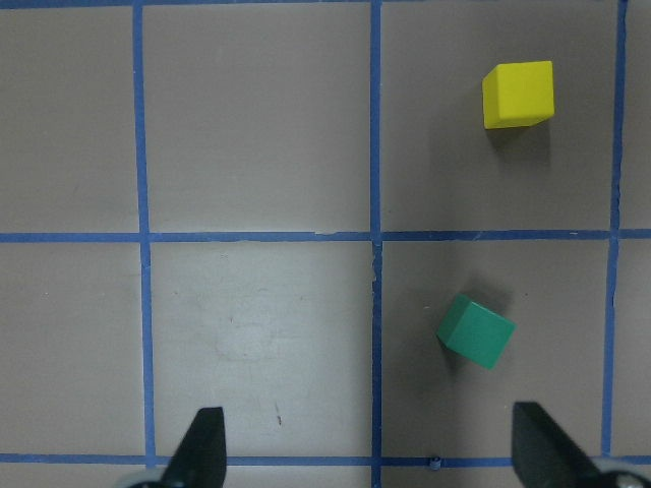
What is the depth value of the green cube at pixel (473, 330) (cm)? Around 43.5cm
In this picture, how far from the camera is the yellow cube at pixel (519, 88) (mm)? Around 423mm
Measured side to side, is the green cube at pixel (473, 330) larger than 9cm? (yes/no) No
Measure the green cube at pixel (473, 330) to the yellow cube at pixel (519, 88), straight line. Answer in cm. Around 22.3cm
